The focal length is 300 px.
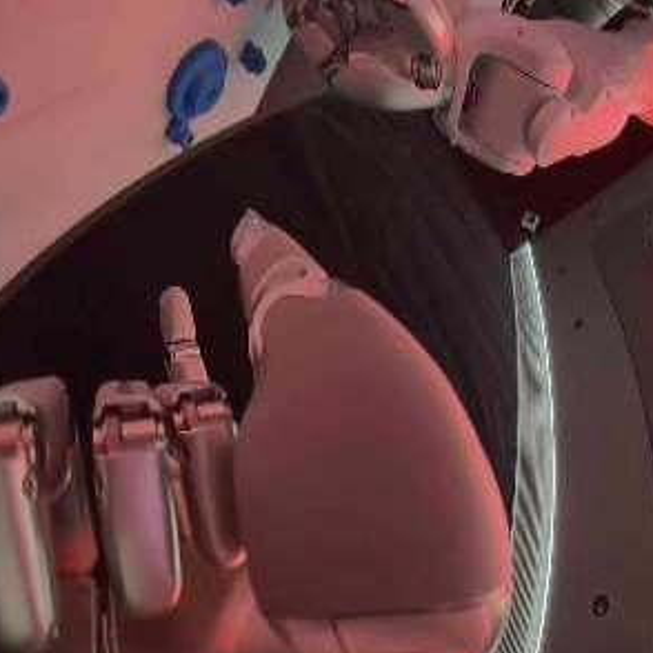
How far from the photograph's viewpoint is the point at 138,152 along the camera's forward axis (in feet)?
0.663

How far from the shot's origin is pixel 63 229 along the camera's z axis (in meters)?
0.167

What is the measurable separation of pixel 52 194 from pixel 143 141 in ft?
0.283

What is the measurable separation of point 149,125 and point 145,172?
0.165ft

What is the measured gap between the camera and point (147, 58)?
140 millimetres

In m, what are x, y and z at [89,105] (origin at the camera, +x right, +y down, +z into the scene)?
(-0.131, -0.110, 0.121)

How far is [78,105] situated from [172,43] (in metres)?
0.074

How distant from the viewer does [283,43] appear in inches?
10.95

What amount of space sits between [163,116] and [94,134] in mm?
72

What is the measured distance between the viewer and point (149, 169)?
23.5 centimetres

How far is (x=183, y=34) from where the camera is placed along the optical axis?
0.498ft

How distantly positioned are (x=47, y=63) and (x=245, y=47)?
0.627ft

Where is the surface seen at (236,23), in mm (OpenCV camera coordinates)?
(-61, -201, 191)

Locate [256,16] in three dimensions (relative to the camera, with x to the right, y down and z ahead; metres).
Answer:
(-0.048, -0.219, 0.206)

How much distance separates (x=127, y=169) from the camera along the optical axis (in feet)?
0.664

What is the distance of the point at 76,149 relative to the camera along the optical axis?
133 millimetres

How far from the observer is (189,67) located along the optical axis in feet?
0.568
